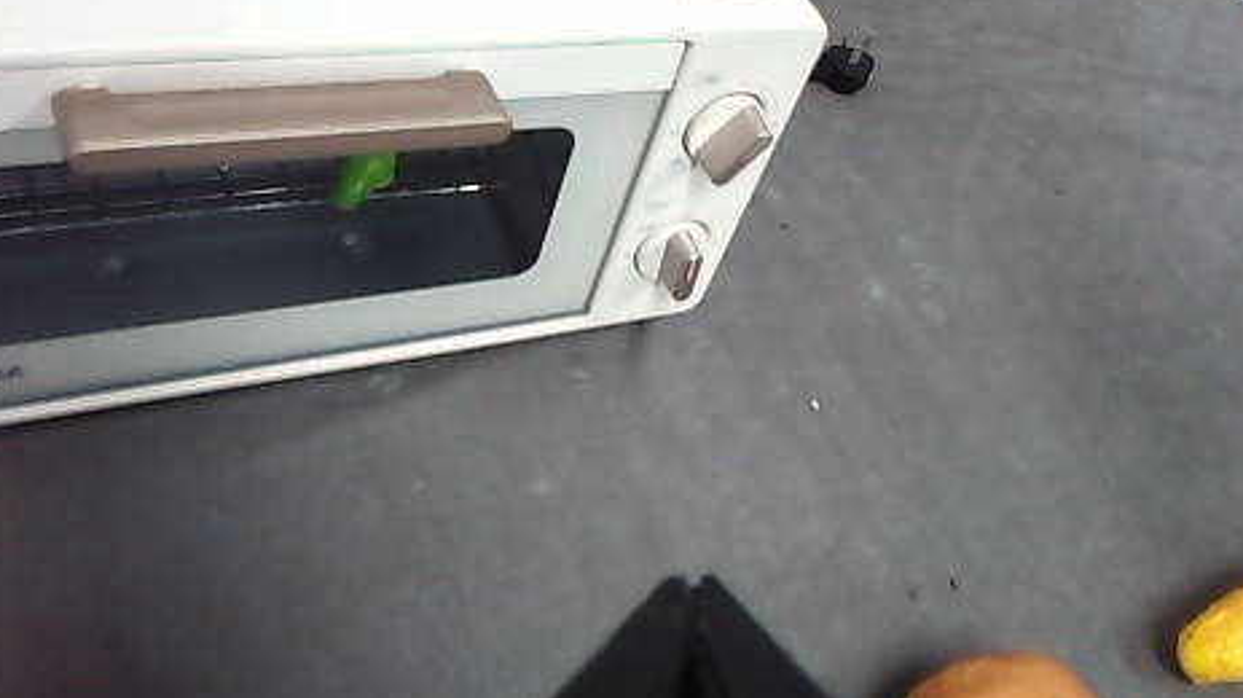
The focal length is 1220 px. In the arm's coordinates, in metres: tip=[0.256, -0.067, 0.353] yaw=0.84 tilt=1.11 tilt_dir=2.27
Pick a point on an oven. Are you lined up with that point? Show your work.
Oven: pixel (293, 130)
Where the gripper would land if it went straight down: below the picture
Offset right in the picture ≈ -0.085 m
Offset up in the picture ≈ 0.234 m
Picture right, in the arm's axes = (cos(yaw), sin(yaw)) = (cos(0.84), sin(0.84)) = (0.667, 0.745)
Picture up, in the arm's axes = (-sin(yaw), cos(yaw)) = (-0.745, 0.667)
Move = offset right * picture right + offset up * picture up = -0.085 * (0.667, 0.745) + 0.234 * (-0.745, 0.667) = (-0.231, 0.093) m
New position = tip + move = (0.256, -0.067) + (-0.231, 0.093) = (0.025, 0.026) m
Length of the move = sqrt((-0.231)^2 + 0.093^2) = 0.249 m
Lined up (within 0.02 m)? 0.249 >= 0.02, so no
